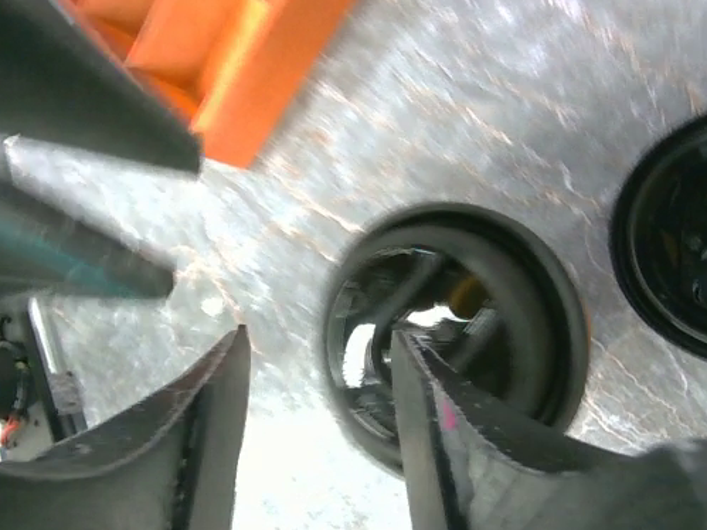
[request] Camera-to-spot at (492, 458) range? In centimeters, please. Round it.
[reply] 7
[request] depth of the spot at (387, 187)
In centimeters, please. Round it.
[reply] 29
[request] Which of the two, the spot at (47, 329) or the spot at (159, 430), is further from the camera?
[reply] spot at (47, 329)
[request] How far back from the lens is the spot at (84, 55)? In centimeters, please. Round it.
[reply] 12
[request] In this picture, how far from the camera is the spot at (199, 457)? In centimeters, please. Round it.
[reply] 9
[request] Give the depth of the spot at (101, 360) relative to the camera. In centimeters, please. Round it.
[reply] 42
